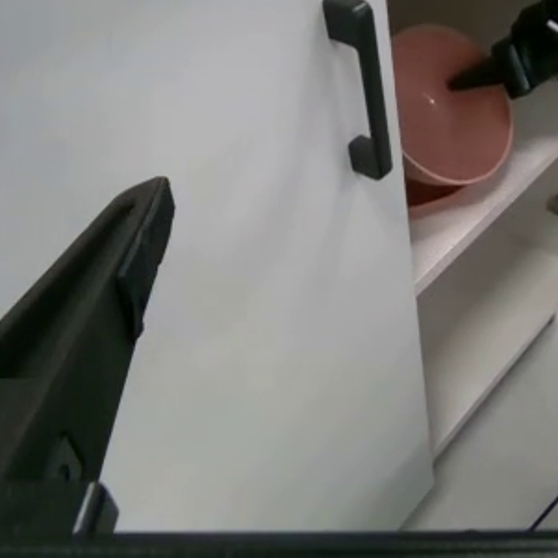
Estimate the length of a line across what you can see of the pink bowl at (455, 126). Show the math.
Real size ~ 14.6 cm
Edge pixels: (445, 28), (462, 184)
Apparent size = sqrt((462 - 445)**2 + (184 - 28)**2) = 157 px
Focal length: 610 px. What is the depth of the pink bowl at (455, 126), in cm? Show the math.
Depth = focal length * real size / apparent size = 610 * 14.6 / 157 = 56.7 cm
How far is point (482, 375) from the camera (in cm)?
76.4
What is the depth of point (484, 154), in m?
0.563
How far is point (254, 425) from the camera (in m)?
0.362
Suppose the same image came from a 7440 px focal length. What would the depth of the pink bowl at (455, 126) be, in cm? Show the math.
Depth = focal length * real size / apparent size = 7440 * 14.6 / 157 = 691.9 cm
